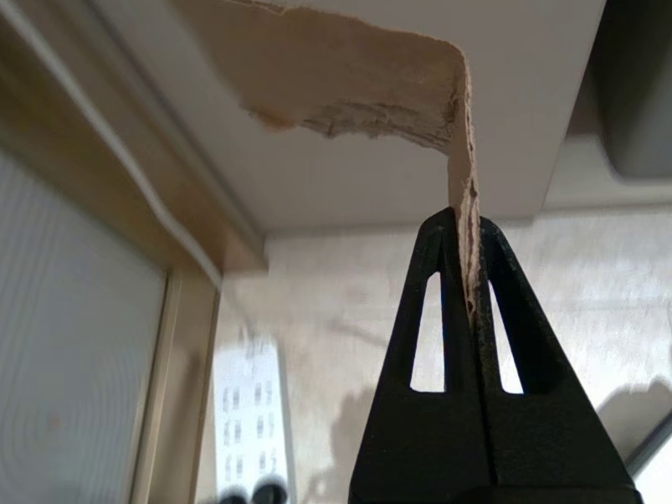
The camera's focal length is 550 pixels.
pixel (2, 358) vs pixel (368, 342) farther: Pixel (368, 342)
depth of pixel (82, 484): 576 millimeters
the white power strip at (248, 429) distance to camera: 728 millimeters
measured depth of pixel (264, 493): 677 millimeters
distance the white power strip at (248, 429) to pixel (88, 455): 198 millimeters
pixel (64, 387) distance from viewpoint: 552 millimeters
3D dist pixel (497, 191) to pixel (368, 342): 275 millimeters
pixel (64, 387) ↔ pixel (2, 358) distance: 82 millimeters
